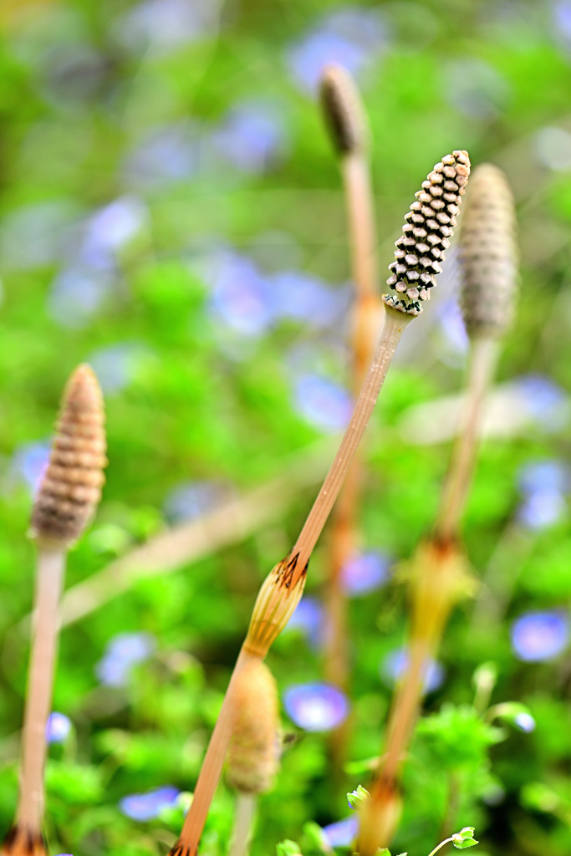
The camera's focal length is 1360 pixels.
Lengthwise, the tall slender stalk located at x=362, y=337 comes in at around 5.3in.
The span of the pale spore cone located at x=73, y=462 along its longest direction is 1.0in.
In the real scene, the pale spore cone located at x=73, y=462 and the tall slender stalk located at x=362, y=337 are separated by 3.9in, point to point.
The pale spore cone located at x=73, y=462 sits 7.4in from the camera.
